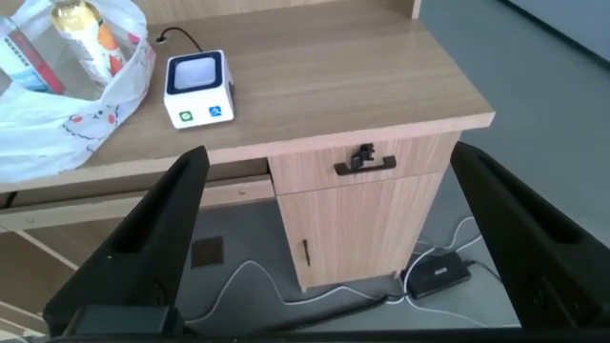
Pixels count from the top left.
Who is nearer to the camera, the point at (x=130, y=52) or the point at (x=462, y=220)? point at (x=130, y=52)
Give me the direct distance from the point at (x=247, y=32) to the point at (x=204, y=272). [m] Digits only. 0.799
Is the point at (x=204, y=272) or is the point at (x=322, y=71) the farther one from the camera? point at (x=204, y=272)
